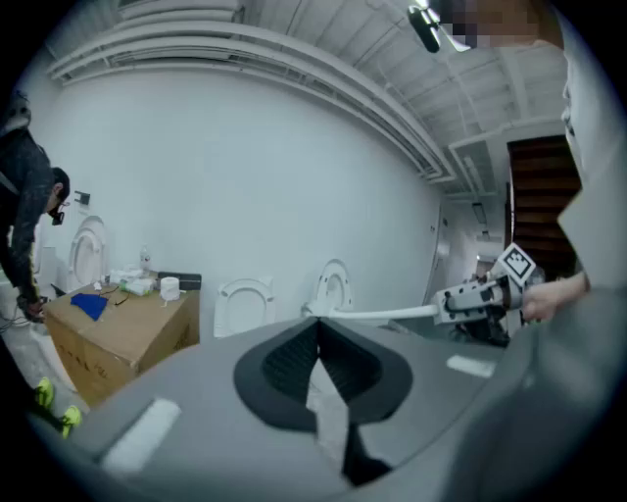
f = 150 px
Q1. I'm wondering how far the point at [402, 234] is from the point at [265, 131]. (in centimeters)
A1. 201 centimeters

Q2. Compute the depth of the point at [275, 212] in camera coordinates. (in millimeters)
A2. 1159 millimeters

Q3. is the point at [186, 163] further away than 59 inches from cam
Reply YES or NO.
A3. NO

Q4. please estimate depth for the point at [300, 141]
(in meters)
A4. 1.20 meters

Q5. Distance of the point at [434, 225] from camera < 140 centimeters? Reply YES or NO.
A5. NO

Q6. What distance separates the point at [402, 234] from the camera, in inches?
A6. 73 inches

